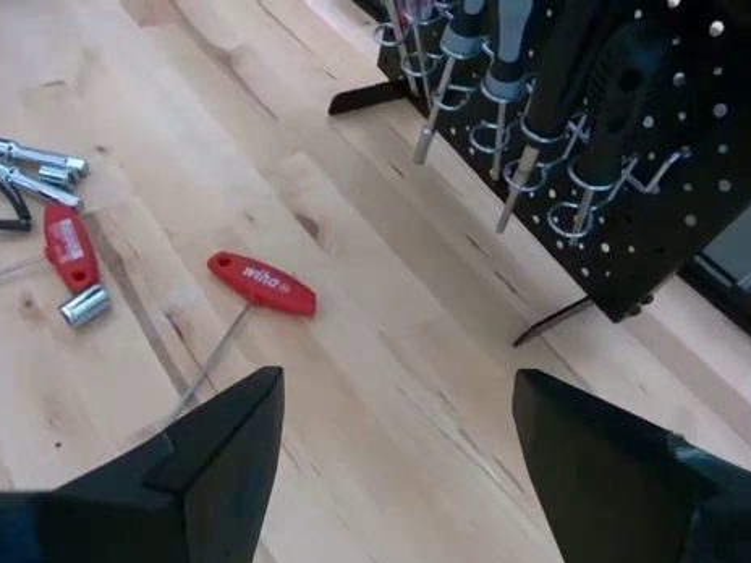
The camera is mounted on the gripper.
Q: The red handle located at (258, 282) less wide than 1.5 in? Answer yes or no.
A: Yes
Q: Whats the length of the red handle located at (258, 282)
A: 3.0 in
Q: I'd like the distance from the camera to the red handle located at (258, 282).
A: 13.1 in
